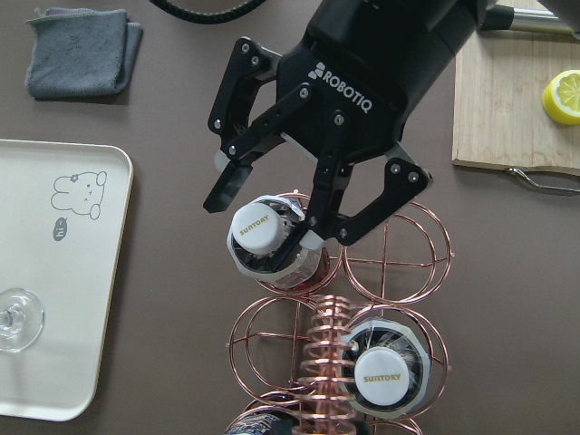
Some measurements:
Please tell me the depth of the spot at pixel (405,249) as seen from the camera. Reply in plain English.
Around 46.8 centimetres.
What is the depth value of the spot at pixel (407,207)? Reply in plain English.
Around 47.9 centimetres.
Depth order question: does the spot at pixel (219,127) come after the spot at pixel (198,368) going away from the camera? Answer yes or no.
No
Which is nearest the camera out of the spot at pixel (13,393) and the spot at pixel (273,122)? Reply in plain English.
The closer one is the spot at pixel (273,122).
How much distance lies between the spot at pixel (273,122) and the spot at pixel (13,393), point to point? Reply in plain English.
About 43.6 centimetres apart.
